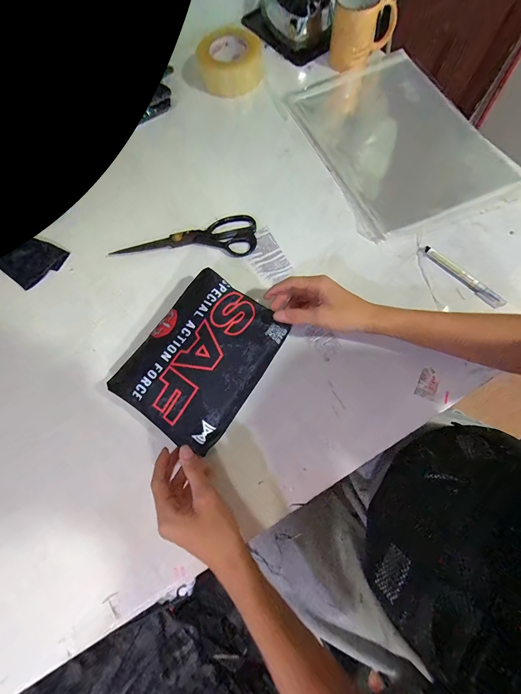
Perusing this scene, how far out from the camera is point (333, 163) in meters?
0.53

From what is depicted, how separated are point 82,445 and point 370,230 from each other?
1.785 ft

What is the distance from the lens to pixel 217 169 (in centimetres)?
54.7

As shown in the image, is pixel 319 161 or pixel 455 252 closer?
pixel 455 252

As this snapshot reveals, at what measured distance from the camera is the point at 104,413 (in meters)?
0.42

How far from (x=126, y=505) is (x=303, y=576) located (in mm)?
250

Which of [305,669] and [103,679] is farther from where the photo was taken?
[103,679]

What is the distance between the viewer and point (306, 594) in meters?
0.39

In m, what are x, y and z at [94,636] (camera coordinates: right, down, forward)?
(-0.191, 0.334, 0.340)

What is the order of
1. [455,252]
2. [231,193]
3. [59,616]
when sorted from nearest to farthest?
[59,616], [455,252], [231,193]

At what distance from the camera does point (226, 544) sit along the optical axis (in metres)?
0.30

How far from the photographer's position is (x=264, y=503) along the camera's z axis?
0.38 m

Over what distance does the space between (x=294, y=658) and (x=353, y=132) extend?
1.02 metres

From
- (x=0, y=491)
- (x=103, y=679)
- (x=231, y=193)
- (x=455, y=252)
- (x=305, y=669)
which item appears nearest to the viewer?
(x=305, y=669)

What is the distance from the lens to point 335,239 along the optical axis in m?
0.49

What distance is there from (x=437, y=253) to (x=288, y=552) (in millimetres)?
486

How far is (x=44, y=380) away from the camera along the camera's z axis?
1.441ft

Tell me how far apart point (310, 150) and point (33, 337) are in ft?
1.87

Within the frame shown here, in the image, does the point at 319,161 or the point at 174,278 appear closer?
the point at 174,278

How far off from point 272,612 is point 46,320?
0.50 m

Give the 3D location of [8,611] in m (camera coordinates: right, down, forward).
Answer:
(-0.304, 0.319, 0.356)

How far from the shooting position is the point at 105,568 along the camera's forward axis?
14.33 inches

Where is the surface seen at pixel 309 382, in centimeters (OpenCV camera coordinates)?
(6.9, 5.0, 42.0)
